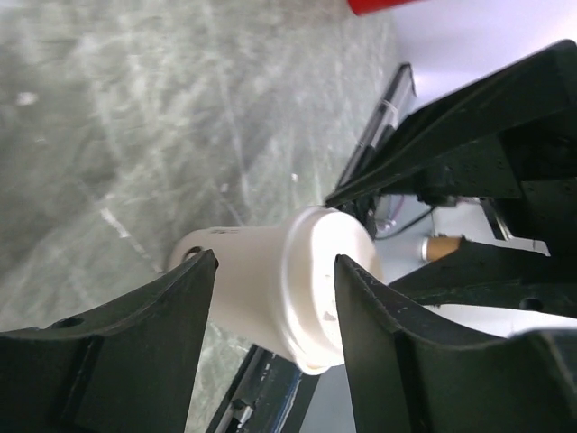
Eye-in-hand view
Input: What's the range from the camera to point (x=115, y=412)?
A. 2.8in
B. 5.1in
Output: A
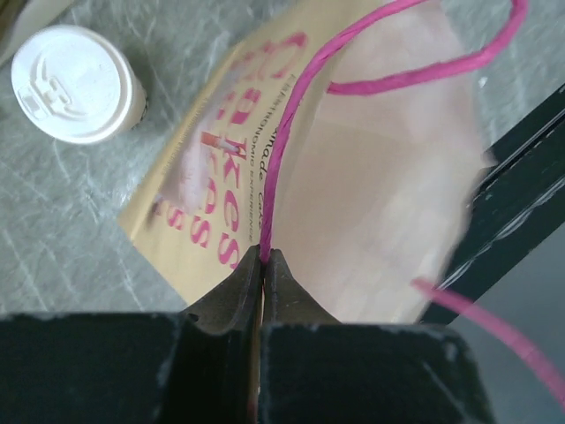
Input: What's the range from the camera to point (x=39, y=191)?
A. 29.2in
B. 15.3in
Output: B
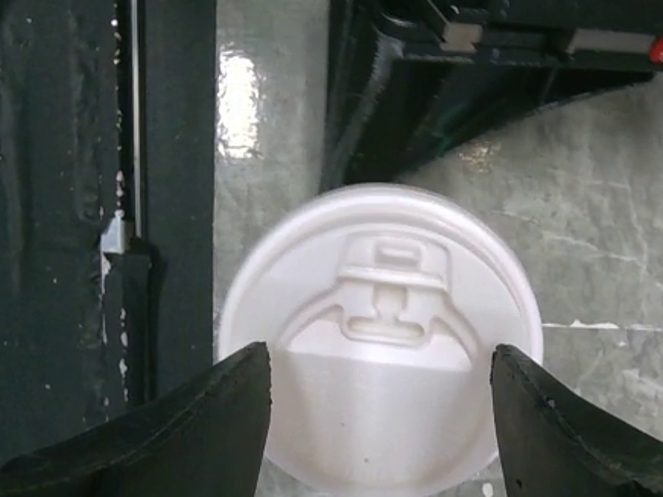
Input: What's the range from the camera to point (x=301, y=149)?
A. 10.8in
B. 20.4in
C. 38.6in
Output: A
